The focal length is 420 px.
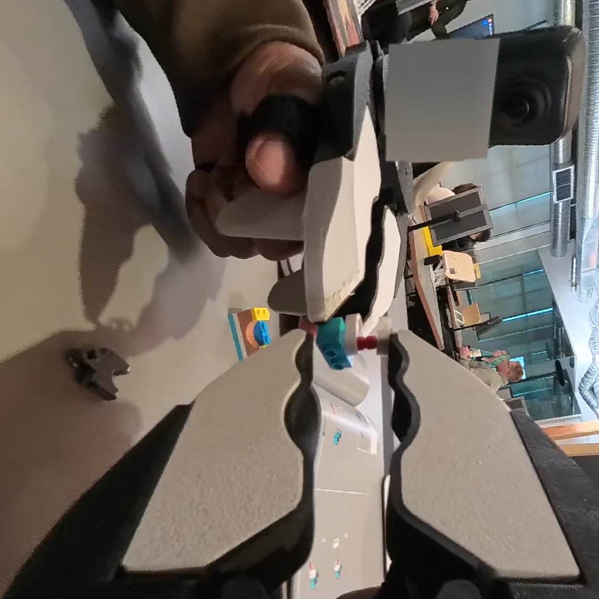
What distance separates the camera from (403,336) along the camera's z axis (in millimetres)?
119

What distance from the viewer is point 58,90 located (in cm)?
21.1

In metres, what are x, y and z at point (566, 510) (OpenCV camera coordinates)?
(0.046, 0.037, 0.063)

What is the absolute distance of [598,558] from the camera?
0.054m

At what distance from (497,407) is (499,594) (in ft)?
0.141

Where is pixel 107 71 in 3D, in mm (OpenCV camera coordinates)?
(-92, -108, 243)

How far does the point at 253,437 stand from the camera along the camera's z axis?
84 millimetres

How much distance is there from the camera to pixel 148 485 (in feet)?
0.245

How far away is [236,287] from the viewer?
0.293 metres

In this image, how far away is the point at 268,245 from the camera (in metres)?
0.218

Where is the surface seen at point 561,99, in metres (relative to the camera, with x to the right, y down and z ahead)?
(0.115, -0.084, 0.185)

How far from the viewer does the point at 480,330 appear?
450.1cm

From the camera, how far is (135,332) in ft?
0.665
